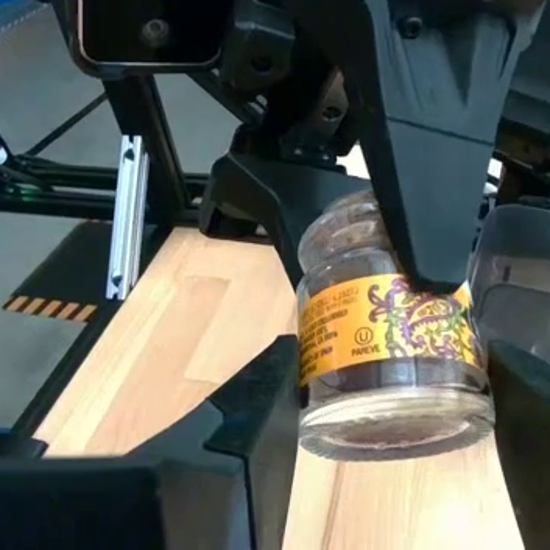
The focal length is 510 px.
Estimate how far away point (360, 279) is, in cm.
10.5
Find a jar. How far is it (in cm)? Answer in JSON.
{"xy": [390, 354], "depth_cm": 9.5}
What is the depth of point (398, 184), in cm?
10.3
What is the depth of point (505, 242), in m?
0.431
